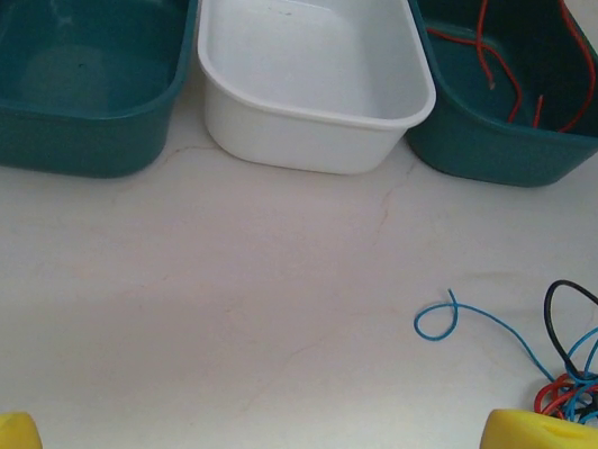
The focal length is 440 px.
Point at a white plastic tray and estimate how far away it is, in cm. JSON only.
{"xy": [317, 83], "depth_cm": 38.0}
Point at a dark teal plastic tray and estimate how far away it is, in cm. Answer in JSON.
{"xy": [65, 87], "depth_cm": 32.4}
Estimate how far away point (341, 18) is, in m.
0.431
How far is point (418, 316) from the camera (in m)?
0.281
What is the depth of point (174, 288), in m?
0.261
